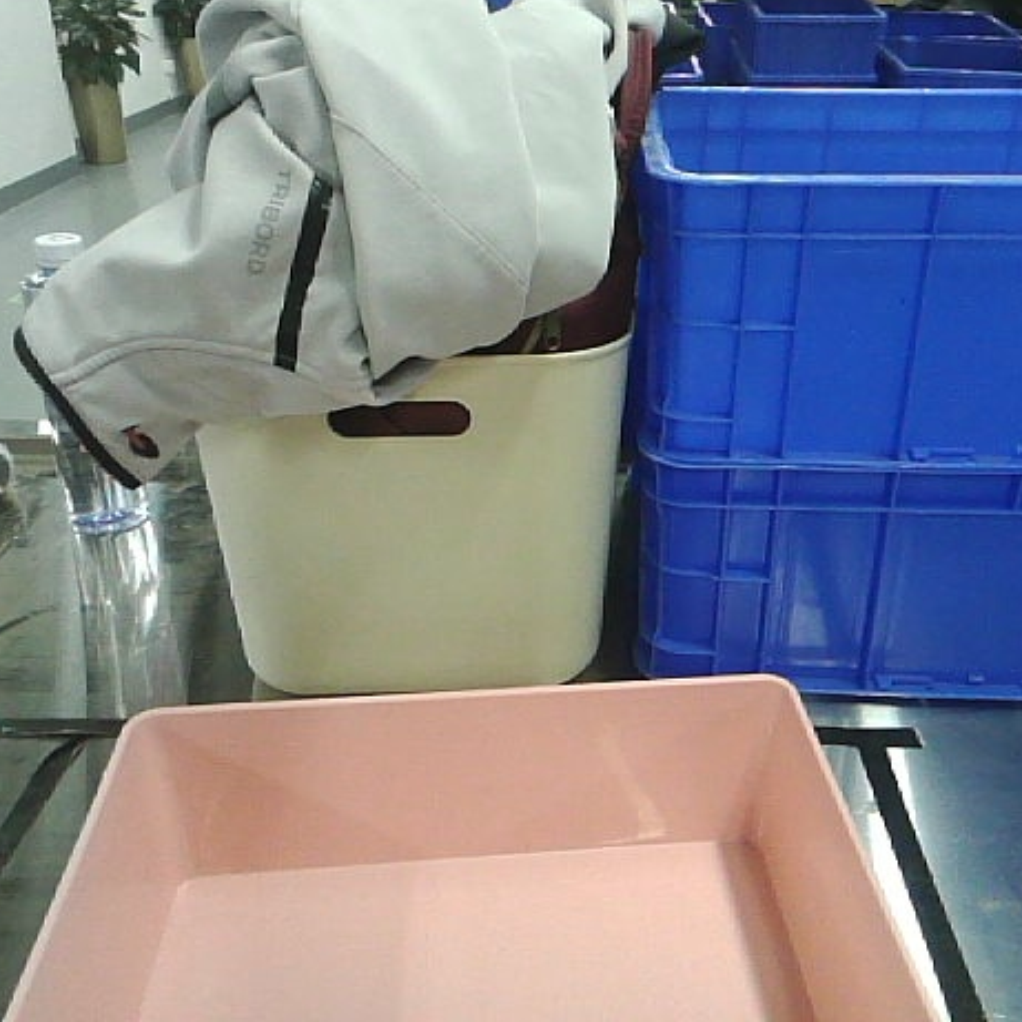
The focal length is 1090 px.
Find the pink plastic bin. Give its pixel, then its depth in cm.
(690, 841), 57.4 cm
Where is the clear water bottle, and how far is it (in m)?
(105, 502), 0.865 m
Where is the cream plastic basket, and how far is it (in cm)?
(453, 528), 62.7 cm
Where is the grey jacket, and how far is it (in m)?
(375, 174), 0.459 m
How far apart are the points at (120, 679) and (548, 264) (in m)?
0.420
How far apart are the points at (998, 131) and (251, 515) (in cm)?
61.6
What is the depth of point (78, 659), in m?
0.735
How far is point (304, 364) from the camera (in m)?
0.480
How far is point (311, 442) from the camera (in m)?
0.593
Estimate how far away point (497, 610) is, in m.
0.653
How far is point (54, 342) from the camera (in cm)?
49.1
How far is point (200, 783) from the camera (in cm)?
53.9
